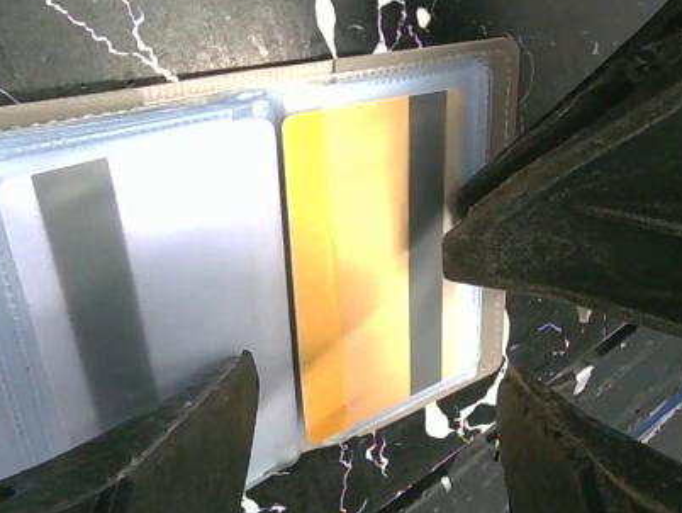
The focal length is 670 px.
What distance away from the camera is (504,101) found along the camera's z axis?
0.18 metres

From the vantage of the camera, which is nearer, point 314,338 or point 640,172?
point 640,172

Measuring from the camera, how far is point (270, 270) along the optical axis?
0.15 meters

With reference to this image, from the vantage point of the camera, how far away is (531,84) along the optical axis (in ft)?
0.62

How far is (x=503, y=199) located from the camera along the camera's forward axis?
14.4 cm

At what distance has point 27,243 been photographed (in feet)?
0.38

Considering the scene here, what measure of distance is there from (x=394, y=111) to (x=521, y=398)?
78 mm

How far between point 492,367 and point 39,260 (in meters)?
0.15

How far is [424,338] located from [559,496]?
0.10 meters

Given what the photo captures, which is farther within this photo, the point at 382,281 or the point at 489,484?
the point at 489,484

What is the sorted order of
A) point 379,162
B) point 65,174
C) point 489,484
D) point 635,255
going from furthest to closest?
point 489,484
point 379,162
point 635,255
point 65,174

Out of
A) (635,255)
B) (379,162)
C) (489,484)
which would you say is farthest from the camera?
(489,484)

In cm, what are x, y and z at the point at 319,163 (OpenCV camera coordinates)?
(-0.5, -2.1, 15.5)

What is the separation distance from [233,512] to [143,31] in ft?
0.30

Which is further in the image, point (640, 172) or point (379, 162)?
point (379, 162)

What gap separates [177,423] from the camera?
102 millimetres

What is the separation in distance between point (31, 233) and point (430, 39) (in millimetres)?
102

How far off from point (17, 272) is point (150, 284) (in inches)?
0.95

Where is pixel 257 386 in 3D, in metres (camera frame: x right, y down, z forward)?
(-0.019, 0.030, 0.153)

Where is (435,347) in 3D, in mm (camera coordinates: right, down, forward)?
(29, 28, 200)

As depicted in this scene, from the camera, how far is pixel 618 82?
0.15 metres

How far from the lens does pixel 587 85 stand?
15.4 centimetres

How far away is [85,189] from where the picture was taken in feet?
0.39
